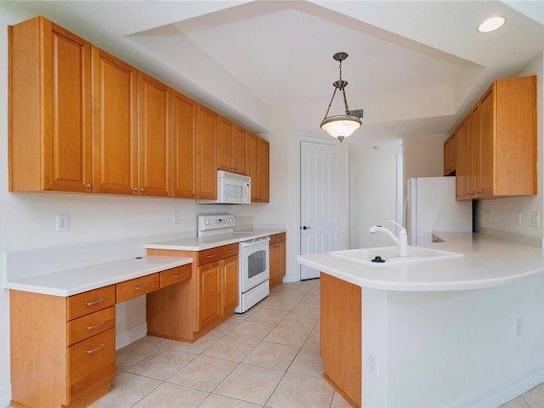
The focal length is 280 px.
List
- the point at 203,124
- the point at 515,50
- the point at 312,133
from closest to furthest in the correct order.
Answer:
the point at 515,50 < the point at 203,124 < the point at 312,133

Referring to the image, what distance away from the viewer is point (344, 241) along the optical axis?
483 centimetres

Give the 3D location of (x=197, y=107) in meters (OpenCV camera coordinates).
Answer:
(-0.76, -0.99, 2.94)

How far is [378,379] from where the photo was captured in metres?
1.40

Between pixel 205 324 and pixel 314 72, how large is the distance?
9.63ft

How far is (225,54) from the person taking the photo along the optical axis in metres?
2.93

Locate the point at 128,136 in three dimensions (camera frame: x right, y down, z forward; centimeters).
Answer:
(-107, -51, 216)

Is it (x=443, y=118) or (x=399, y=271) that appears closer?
(x=399, y=271)

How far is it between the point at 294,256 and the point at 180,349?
2.34m

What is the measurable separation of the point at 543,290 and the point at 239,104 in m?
3.45

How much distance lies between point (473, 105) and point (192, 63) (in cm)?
306

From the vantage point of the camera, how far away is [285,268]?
14.6 ft

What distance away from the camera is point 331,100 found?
375 cm

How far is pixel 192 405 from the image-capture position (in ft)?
5.68

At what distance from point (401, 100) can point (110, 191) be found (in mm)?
3619

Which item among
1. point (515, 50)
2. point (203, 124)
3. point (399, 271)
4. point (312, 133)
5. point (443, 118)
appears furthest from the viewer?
point (312, 133)

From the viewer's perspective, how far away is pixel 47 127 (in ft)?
5.38

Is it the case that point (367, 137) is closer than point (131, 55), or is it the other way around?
point (131, 55)

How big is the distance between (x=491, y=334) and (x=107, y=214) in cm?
282

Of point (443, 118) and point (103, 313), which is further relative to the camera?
point (443, 118)

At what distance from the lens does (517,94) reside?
2.14 m

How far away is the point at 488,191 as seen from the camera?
91.2 inches

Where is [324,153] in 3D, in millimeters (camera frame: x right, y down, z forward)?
(885, -844, 4693)
